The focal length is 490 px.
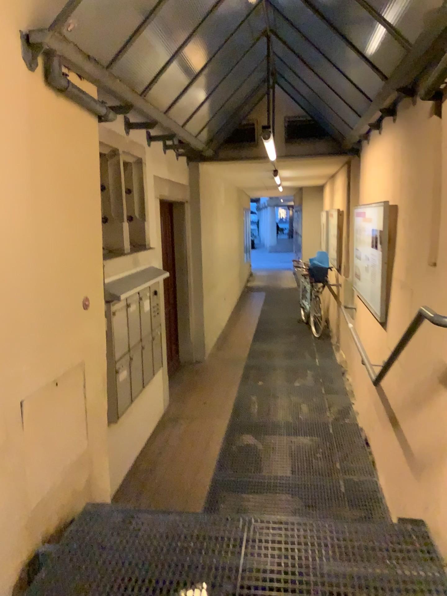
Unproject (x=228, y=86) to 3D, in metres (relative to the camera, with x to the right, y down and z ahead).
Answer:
(0.05, -1.85, 4.44)

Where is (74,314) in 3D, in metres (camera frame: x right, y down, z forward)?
(-0.75, 0.12, 2.50)

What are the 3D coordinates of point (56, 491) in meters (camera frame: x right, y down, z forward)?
(-0.79, 0.95, 2.34)

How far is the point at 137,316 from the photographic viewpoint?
12.5 feet

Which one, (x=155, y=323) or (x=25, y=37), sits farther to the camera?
(x=155, y=323)

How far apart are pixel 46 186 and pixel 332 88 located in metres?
2.67

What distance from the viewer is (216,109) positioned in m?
4.77

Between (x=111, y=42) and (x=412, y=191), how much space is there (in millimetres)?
1846

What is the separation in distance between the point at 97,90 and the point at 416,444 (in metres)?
2.58

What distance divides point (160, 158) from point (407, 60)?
9.04 ft

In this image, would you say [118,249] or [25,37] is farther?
[118,249]

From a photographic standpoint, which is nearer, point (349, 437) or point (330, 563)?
point (330, 563)

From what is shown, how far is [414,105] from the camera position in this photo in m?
2.85

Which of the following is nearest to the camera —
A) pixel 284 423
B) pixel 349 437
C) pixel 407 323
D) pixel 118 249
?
pixel 407 323

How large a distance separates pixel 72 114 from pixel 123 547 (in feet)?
6.68

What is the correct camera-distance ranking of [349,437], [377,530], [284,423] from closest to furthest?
[377,530] → [349,437] → [284,423]

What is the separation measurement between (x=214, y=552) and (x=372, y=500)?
1588mm

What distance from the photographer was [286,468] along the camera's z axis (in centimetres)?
379

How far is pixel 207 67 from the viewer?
375 centimetres

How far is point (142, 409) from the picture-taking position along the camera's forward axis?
13.5 ft

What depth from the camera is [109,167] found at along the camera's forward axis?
3.89 meters

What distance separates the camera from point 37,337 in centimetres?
214

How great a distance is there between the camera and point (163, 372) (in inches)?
190
